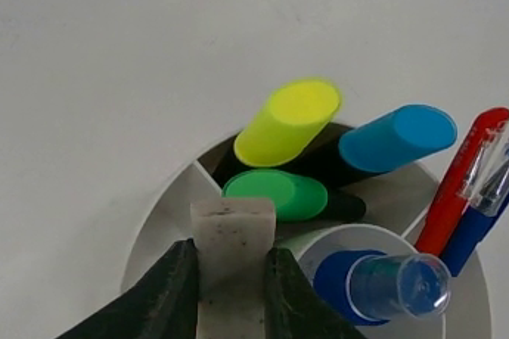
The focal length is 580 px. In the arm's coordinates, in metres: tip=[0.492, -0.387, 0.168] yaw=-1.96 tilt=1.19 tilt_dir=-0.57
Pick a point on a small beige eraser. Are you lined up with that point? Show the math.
Small beige eraser: at (230, 323)
Where the gripper would land, going straight down: (229, 257)
Gap right in the picture ≈ 0.002 m
Gap up in the picture ≈ -0.016 m
Picture right, in the arm's axes = (cos(yaw), sin(yaw)) = (cos(-1.96), sin(-1.96)) = (-0.379, -0.925)
Picture up, in the arm's axes = (-sin(yaw), cos(yaw)) = (0.925, -0.379)
Move = gap right * picture right + gap up * picture up = 0.002 * (-0.379, -0.925) + (-0.016) * (0.925, -0.379) = (-0.016, 0.004) m
New position = tip + move = (0.492, -0.387) + (-0.016, 0.004) = (0.476, -0.383) m
Length of the move = sqrt((-0.016)^2 + 0.004^2) = 0.016 m
Lined up (within 0.02 m)? 0.016 < 0.02, so yes
